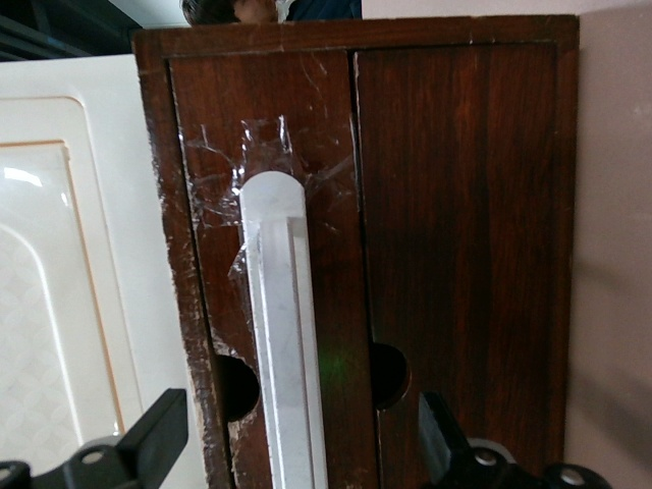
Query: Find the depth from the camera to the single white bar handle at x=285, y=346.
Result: 0.170 m.
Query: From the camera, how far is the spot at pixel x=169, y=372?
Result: 0.209 m.
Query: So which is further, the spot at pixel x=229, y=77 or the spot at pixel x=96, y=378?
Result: The spot at pixel x=96, y=378.
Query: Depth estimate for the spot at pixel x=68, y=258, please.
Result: 0.194 m.
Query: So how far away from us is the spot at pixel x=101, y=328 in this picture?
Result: 0.203 m.
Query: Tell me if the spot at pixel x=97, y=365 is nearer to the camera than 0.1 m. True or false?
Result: False.
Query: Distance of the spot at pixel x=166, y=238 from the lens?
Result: 0.189 m.
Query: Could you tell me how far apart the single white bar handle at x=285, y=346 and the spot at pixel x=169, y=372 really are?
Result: 0.080 m.
